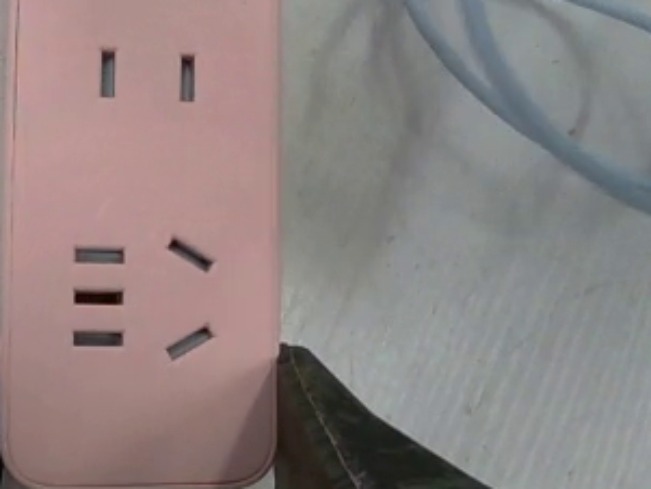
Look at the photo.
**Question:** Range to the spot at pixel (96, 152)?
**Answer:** Approx. 12.7 cm

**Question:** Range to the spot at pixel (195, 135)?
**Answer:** Approx. 13.3 cm

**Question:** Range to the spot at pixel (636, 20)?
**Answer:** Approx. 21.9 cm

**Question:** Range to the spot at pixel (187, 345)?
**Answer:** Approx. 13.1 cm

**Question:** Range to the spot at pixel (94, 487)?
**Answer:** Approx. 12.4 cm

